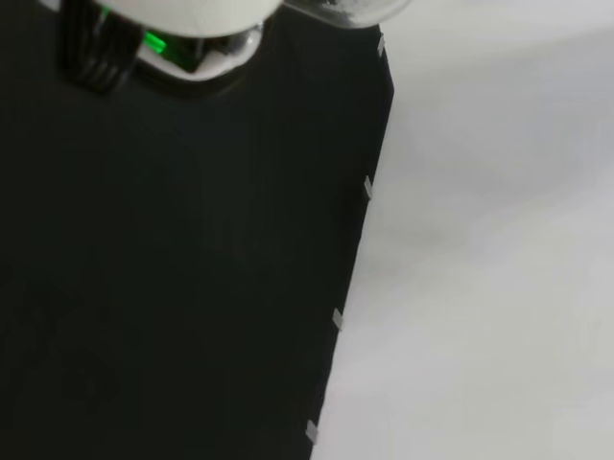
<question>I need the actual distance from the surface at 154,431 to the surface at 377,126, not the on-screen one.</question>
<answer>717 mm</answer>
<question>Say the depth of the surface at 377,126.</question>
<answer>1051 mm</answer>
<question>How far apart are the surface at 547,418 and the surface at 224,218 in real space, point to point?</question>
<answer>445 mm</answer>
<question>From where this photo was taken, how far away is the surface at 547,418?</question>
<answer>689 mm</answer>
